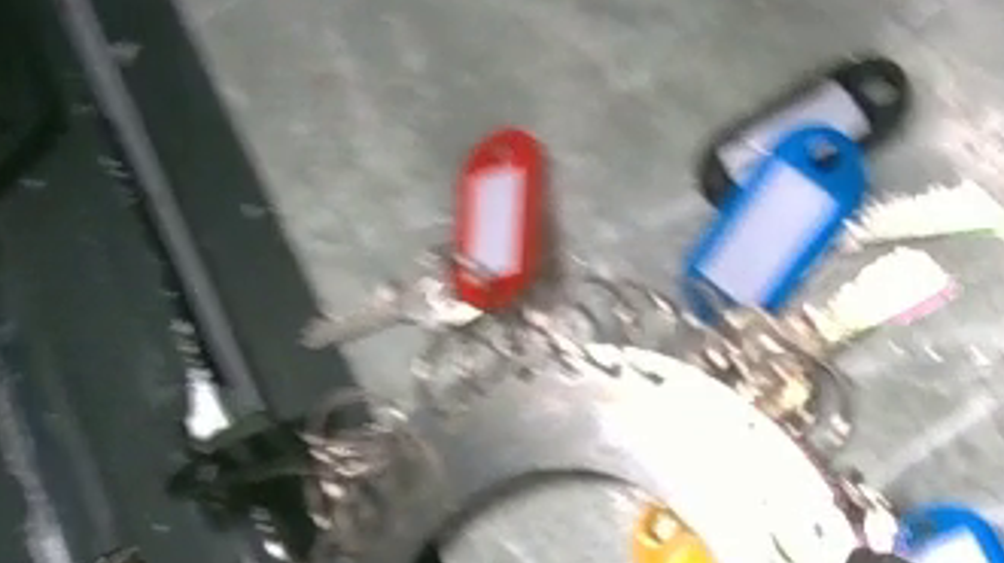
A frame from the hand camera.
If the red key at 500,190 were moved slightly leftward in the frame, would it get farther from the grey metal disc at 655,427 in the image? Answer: yes
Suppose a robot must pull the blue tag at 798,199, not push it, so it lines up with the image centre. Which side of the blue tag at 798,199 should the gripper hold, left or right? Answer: left
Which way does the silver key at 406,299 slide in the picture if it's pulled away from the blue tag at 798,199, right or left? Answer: left
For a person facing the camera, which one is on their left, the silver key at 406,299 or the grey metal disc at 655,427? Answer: the grey metal disc
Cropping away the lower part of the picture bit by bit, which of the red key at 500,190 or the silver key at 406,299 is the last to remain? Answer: the red key
